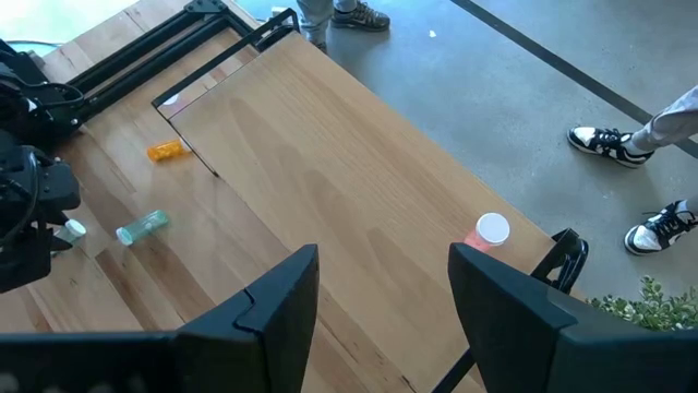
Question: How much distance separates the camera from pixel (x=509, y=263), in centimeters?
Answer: 34 cm.

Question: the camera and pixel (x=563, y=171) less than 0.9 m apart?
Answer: No.

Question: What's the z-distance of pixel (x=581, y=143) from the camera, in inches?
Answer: 58 in.

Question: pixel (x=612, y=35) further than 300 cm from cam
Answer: No.

